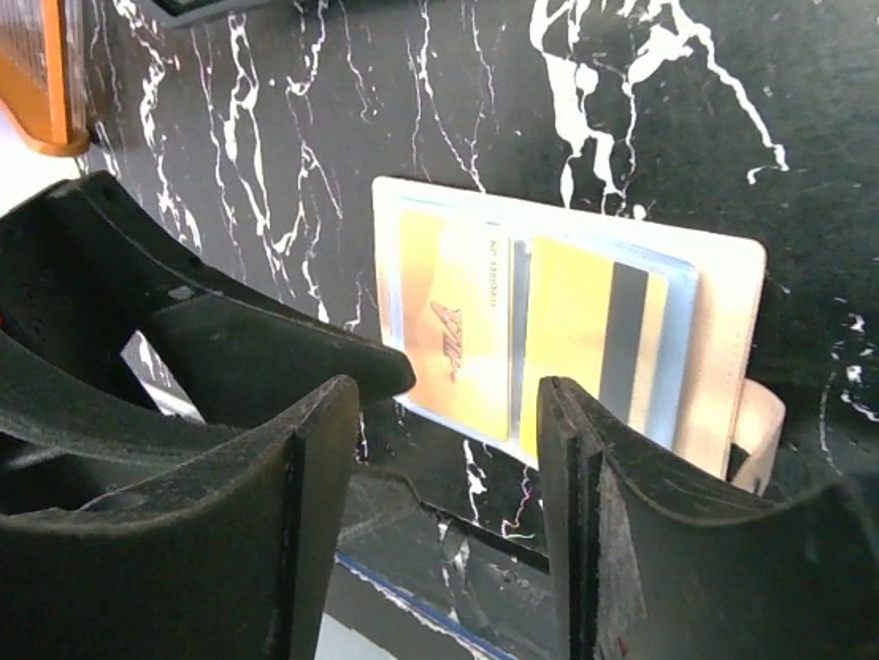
Is the orange-gold credit card at pixel (456, 259) less than 5 cm from the gripper's fingertips? Answer in JSON.
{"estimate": false}
